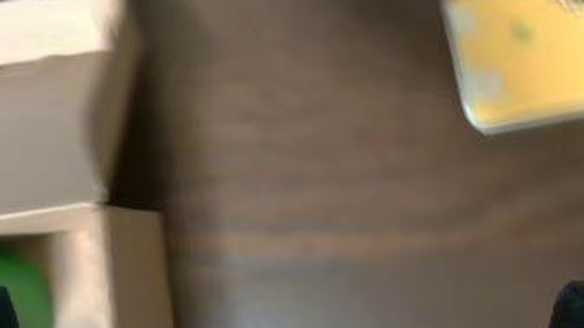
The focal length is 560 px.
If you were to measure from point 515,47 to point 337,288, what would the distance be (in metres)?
0.172

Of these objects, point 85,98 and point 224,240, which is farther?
point 224,240

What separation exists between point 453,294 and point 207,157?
0.163 m

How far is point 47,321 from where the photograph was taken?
323 mm

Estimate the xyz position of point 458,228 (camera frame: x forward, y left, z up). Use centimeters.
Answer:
(33.0, -9.6, -3.6)

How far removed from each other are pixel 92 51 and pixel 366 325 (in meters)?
0.231

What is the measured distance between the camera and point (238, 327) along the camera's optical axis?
0.329 metres

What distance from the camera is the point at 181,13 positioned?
1.150 feet

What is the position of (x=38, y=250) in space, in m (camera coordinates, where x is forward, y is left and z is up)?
(0.334, 0.150, -0.051)

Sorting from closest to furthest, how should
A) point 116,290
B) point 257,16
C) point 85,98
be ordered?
point 116,290 < point 85,98 < point 257,16

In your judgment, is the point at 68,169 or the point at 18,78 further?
the point at 18,78

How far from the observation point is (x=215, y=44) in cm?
34.7

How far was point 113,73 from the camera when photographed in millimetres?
295

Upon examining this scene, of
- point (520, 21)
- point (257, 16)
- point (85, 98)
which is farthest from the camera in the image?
point (257, 16)

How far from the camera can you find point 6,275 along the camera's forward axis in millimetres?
302

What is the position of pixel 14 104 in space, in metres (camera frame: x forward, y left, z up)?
(0.306, 0.154, 0.033)

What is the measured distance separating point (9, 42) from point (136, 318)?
0.190 metres

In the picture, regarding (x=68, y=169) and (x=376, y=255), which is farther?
(x=376, y=255)

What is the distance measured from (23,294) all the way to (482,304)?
25.4 cm

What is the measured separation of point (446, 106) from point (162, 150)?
17.4 centimetres

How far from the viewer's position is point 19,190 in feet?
0.821

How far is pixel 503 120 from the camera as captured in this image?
32.4 cm

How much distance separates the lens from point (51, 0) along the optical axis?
0.318 metres
